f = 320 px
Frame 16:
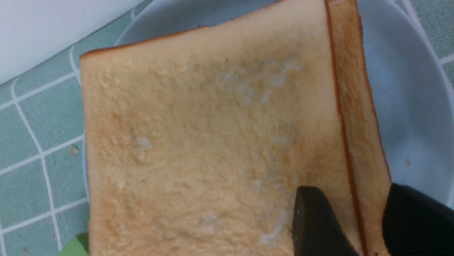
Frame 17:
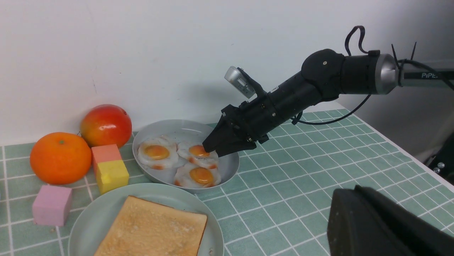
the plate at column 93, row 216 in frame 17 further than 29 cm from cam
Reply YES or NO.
YES
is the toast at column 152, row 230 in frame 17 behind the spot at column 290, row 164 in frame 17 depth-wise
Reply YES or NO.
NO
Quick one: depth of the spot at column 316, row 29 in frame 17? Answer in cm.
In camera coordinates, the spot at column 316, row 29 in frame 17 has a depth of 74.0 cm.
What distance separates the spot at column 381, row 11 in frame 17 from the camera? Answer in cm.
The depth at the spot at column 381, row 11 in frame 17 is 83.8 cm.
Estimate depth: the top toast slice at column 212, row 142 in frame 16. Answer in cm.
Looking through the camera, the top toast slice at column 212, row 142 in frame 16 is about 13.4 cm away.
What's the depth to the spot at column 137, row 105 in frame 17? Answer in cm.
The camera is separated from the spot at column 137, row 105 in frame 17 by 59.3 cm.
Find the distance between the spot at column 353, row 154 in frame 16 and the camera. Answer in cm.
The depth at the spot at column 353, row 154 in frame 16 is 12.0 cm.
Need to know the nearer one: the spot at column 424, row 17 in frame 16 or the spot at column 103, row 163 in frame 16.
In the depth comparison of the spot at column 424, row 17 in frame 16 and the spot at column 103, row 163 in frame 16, the closer one is the spot at column 103, row 163 in frame 16.
